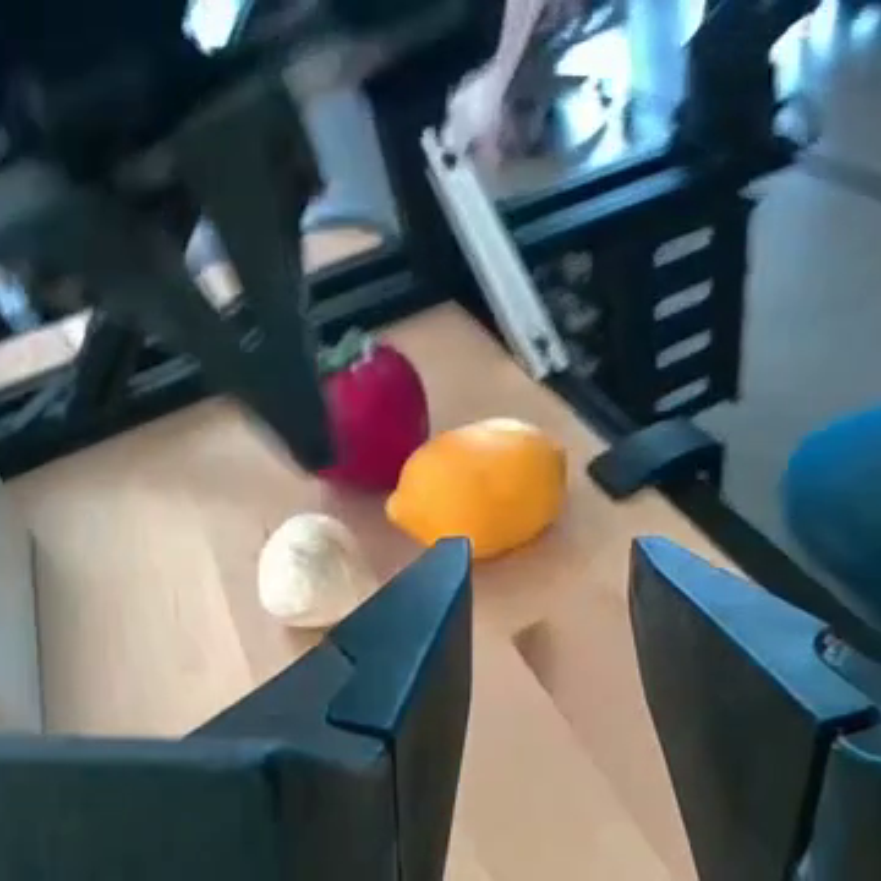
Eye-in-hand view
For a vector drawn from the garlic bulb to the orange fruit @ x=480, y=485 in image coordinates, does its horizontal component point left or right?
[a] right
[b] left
[a]
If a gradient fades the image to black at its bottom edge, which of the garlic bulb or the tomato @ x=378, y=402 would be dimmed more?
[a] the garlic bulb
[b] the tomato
[a]
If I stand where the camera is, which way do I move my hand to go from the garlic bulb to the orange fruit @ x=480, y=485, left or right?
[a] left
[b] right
[b]
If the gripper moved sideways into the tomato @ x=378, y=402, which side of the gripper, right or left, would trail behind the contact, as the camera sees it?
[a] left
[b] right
[b]
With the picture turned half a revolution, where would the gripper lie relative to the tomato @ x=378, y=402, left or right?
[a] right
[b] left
[b]
